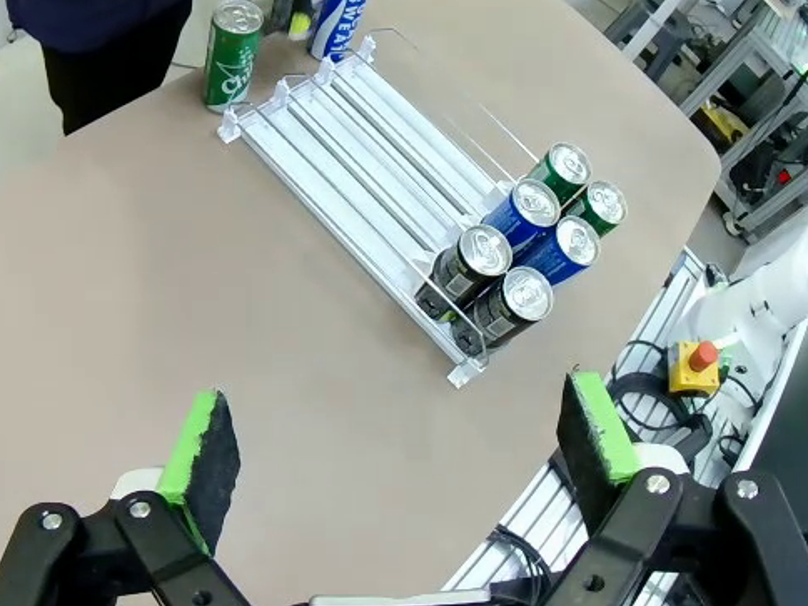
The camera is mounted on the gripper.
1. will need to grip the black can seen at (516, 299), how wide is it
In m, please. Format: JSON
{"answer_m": 0.048}
